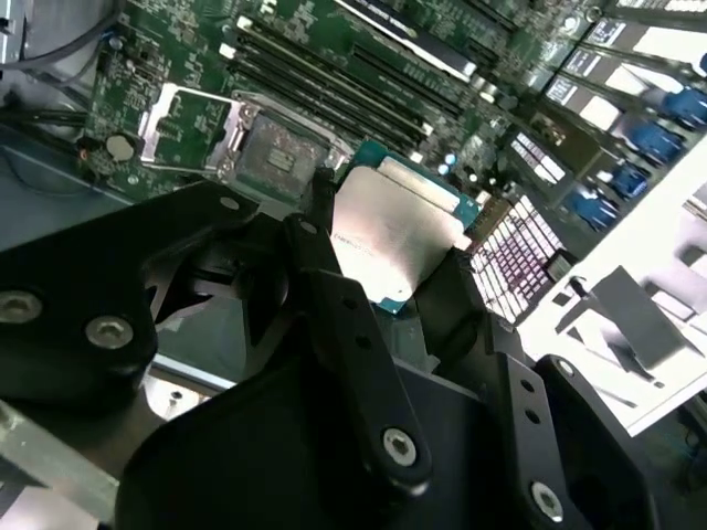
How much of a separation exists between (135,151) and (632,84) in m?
0.371

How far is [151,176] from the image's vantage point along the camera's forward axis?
35.2 centimetres

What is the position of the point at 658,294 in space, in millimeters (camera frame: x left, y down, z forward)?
(-289, 30, 407)

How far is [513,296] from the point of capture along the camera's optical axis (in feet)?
0.866

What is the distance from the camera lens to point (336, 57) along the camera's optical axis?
0.301 metres

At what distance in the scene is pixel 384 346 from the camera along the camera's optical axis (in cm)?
8.0

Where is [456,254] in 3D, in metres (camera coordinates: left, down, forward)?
(-0.035, -0.003, 0.147)

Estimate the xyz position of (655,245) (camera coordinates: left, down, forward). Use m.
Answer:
(-0.275, -0.015, 0.392)

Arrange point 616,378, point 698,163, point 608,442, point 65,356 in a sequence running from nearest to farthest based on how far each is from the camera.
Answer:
point 65,356 < point 608,442 < point 698,163 < point 616,378

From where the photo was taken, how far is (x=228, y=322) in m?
0.314

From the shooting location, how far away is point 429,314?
14.7 centimetres

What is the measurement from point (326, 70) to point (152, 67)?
0.402 ft

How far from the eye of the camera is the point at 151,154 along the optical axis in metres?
0.295

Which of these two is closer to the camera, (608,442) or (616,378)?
(608,442)

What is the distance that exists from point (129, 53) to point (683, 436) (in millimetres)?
2347

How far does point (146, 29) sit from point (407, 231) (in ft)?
0.858

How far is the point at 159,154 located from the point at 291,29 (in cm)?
14.0

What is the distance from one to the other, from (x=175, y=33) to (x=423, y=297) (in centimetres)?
26.4

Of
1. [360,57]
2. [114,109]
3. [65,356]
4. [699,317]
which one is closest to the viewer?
[65,356]

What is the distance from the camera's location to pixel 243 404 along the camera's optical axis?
0.215 ft

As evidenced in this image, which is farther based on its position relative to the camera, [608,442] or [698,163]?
[698,163]

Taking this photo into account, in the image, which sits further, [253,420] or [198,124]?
[198,124]

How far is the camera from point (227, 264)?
4.02 inches
